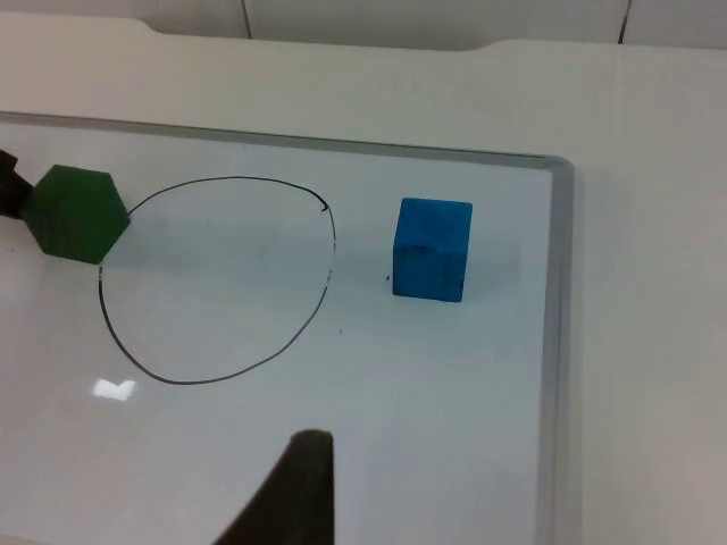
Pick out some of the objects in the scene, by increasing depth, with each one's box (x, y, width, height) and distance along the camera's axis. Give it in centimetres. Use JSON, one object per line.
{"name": "whiteboard", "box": [0, 120, 573, 425], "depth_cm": 41.8}
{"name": "blue cube", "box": [393, 198, 80, 104], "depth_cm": 44.6}
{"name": "green hexagonal block", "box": [20, 166, 109, 97], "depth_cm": 49.0}

